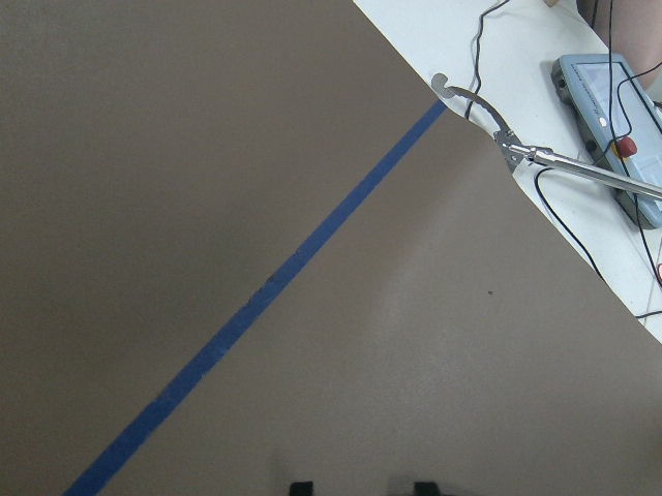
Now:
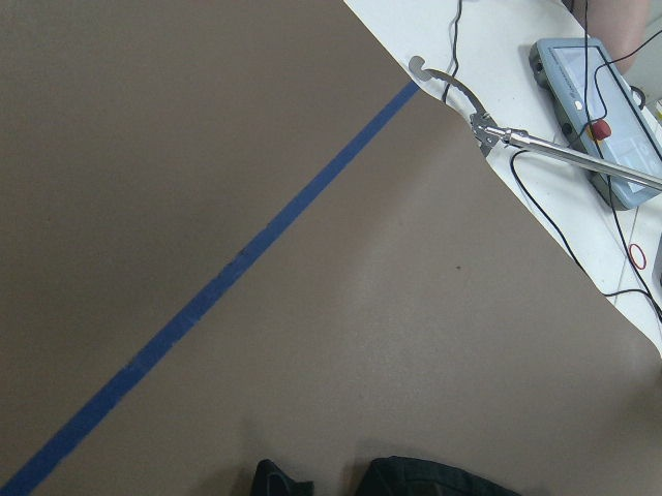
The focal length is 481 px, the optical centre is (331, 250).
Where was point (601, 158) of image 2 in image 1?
[627, 176]
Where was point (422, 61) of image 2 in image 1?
[445, 78]
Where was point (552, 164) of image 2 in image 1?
[577, 182]
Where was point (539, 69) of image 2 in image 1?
[562, 86]
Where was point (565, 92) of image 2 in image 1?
[589, 109]
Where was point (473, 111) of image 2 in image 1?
[497, 128]
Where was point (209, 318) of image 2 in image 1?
[239, 348]
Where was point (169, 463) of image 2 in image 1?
out of view
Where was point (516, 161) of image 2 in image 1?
[541, 180]
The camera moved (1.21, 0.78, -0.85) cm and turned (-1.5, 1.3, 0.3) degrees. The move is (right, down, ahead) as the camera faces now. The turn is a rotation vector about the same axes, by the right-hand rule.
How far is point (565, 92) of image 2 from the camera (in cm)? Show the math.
In image 1: (589, 109)
Lens distortion: small
With the camera's turn undone = (589, 109) rotated by (1.5, -1.3, -0.3) degrees = (576, 96)
Parallax in x = 576 − 565 = 11 px
Pixels from centre = 576 − 331 = 245 px
Depth = (focal length × move right − pixels from centre × move ahead) ÷ parallax = (481 × 1.21 − 245 × (-0.85)) ÷ 11 = (582.01 − (-208.25)) ÷ 11 = 790.26 ÷ 11 = 71.8 cm
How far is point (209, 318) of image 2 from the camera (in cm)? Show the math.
In image 1: (239, 348)
Lens distortion: small
With the camera's turn undone = (239, 348) rotated by (1.5, -1.3, -0.3) degrees = (229, 336)
Parallax in x = 229 − 209 = 20 px
Pixels from centre = 229 − 331 = -102 px
Depth = (focal length × move right − pixels from centre × move ahead) ÷ parallax = (481 × 1.21 − (-102) × (-0.85)) ÷ 20 = (582.01 − 86.7) ÷ 20 = 495.31 ÷ 20 = 24.8 cm
